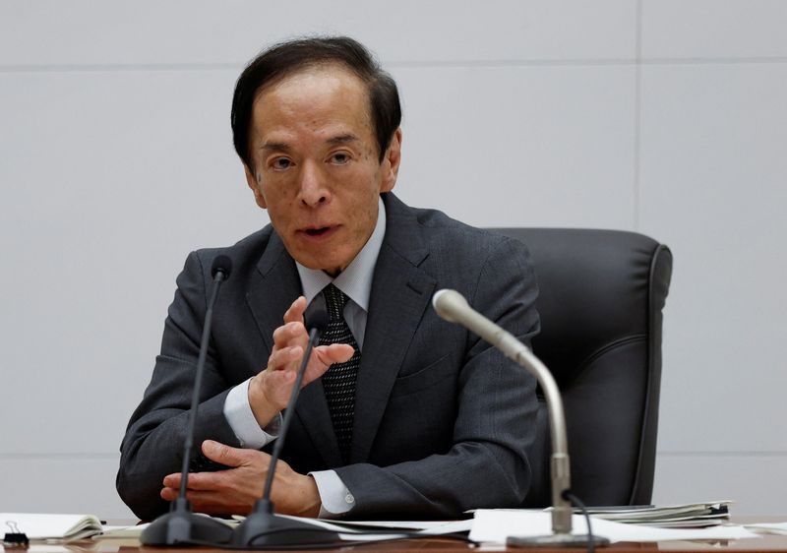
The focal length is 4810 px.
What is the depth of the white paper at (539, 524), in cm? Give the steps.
Edge pixels: (469, 530), (747, 530)
Actual span ~ 24.1 cm
Span in pixels = 747 - 469 = 278 px
Distance = focal length * actual span / span in pixels = 4810 * 24.1 / 278 = 417.0 cm
